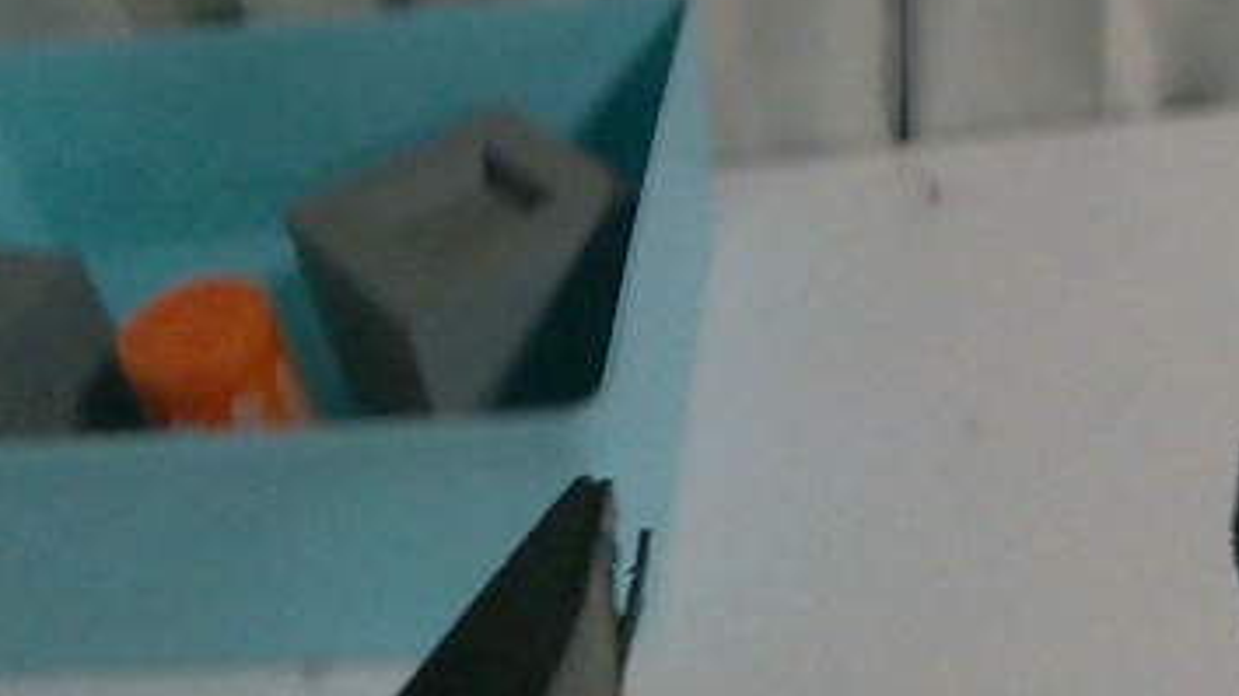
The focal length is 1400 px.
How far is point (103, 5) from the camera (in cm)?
56.3
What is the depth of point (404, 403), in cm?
45.8
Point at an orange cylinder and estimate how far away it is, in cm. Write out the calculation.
Pixel: (204, 344)
Edge pixels: (128, 375), (289, 343)
Apparent size = √((289 - 128)² + (375 - 343)²) = 164 px
Real size ≈ 4.7 cm
Depth = focal length · real size / apparent size = 1400 · 4.7 / 164 = 40.1 cm
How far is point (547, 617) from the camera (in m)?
0.08
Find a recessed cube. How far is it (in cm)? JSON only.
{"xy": [460, 264], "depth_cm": 44.0}
